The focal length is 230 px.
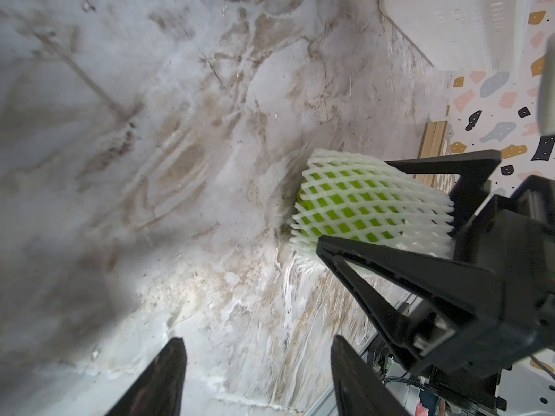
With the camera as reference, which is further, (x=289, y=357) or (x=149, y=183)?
(x=289, y=357)

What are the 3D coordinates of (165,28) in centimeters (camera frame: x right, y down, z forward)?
(-4.9, -7.3, 10.0)

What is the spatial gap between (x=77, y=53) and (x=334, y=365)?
14.2cm

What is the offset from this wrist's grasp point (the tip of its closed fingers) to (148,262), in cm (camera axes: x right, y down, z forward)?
(-5.3, -3.0, 1.1)

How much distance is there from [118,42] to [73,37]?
0.048 ft

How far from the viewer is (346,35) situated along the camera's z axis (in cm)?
21.3

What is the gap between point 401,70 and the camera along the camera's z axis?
325mm

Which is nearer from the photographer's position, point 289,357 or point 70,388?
point 70,388

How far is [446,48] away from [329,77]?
0.220m

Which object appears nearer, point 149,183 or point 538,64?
point 149,183

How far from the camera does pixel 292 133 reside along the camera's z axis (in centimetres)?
17.2

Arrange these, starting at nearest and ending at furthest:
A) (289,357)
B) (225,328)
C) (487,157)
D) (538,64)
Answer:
(225,328) → (487,157) → (289,357) → (538,64)

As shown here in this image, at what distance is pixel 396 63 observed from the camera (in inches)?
12.17

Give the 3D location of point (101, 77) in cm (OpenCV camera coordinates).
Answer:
(-6.7, -4.6, 8.5)

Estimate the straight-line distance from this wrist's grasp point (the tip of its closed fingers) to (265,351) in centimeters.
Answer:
9.8

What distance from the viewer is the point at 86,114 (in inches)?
3.23

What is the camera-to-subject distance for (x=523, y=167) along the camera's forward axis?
0.554 metres

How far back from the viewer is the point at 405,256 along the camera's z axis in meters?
0.117

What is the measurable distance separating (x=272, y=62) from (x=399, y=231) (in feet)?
0.411

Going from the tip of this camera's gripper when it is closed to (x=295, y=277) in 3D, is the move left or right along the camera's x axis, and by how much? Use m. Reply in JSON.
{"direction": "right", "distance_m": 0.021}

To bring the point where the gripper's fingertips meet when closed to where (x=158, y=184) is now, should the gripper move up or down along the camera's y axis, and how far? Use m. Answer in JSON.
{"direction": "up", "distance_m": 0.064}

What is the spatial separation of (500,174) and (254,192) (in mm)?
676

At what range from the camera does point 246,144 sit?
14.1cm

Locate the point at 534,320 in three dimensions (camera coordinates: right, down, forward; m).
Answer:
(0.094, 0.039, 0.093)

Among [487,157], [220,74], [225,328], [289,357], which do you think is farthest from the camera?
[289,357]

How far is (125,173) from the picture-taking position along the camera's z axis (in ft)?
0.306

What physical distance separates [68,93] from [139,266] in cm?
6.8
